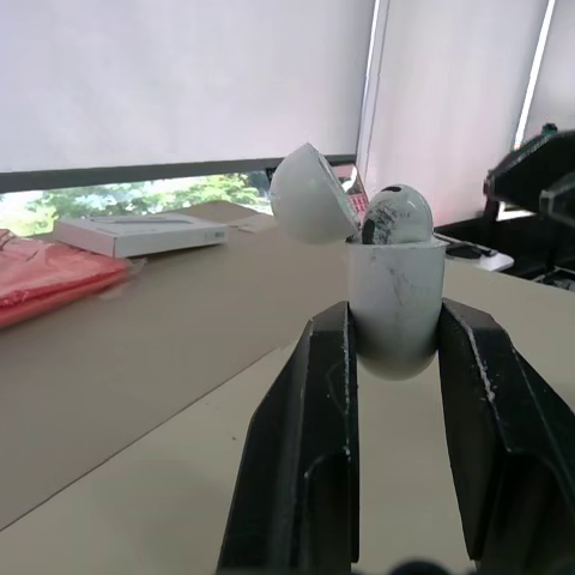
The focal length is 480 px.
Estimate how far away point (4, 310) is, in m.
0.340
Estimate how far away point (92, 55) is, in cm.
69.0
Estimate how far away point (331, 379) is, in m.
0.069
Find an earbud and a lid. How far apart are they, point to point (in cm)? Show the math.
Earbud: at (398, 216), depth ≈ 9.1 cm
Lid: at (313, 210), depth ≈ 9.5 cm
Gap across the image ≈ 1.7 cm
Depth gap = 9.5 − 9.1 = 0.4 cm
Straight-line distance = √(gap across the image² + depth gap²) = √(1.7² + 0.4²) = 1.7 cm
